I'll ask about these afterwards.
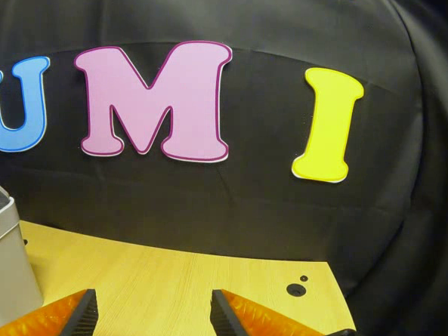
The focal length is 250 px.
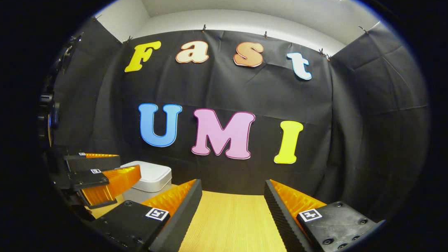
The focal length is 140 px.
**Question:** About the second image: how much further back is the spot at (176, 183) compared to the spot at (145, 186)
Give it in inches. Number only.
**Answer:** 18.6

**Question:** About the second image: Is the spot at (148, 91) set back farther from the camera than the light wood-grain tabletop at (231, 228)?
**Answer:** yes

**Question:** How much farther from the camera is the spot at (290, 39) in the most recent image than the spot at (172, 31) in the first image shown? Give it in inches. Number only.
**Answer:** 13.3

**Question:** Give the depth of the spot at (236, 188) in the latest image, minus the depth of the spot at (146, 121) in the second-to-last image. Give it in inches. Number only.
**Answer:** 11.2

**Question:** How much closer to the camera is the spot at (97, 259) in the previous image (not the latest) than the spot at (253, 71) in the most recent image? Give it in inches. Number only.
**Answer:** 8.4

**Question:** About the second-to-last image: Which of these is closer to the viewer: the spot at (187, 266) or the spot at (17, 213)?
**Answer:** spot at (17, 213)

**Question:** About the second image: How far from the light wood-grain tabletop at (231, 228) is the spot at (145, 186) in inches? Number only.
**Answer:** 16.9

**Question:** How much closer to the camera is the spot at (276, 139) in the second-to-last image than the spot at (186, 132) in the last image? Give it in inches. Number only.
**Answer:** 9.7

